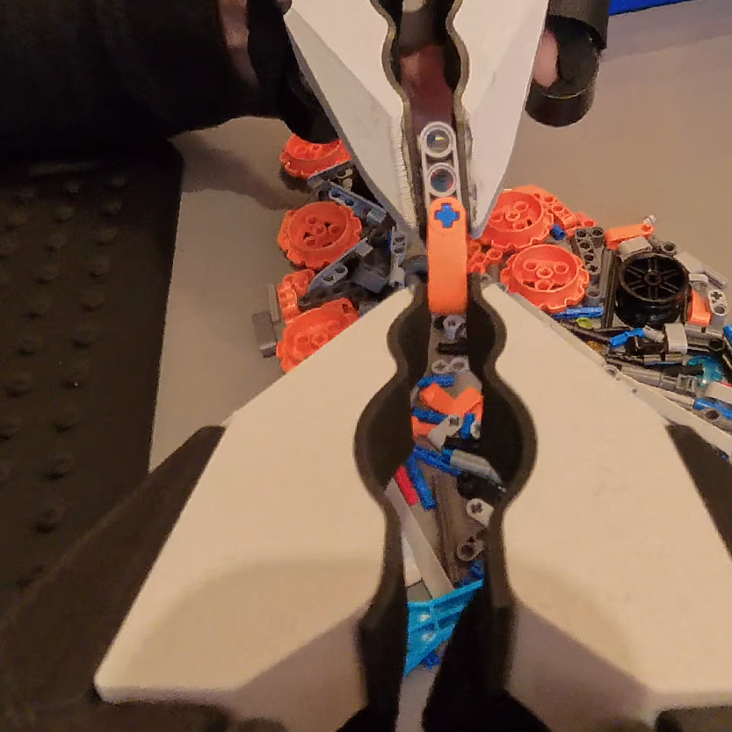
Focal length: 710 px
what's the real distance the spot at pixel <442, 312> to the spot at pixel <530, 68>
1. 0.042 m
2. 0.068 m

2. 0.068 m

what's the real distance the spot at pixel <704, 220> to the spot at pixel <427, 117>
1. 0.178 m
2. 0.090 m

1. 0.178 m

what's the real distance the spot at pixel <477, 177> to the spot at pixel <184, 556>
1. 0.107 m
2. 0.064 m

1. 0.107 m

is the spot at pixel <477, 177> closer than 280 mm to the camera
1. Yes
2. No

1. Yes

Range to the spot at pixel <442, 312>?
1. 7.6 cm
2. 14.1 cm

2. 14.1 cm

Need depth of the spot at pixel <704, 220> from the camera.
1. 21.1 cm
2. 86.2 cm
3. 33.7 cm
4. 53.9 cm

3. 33.7 cm

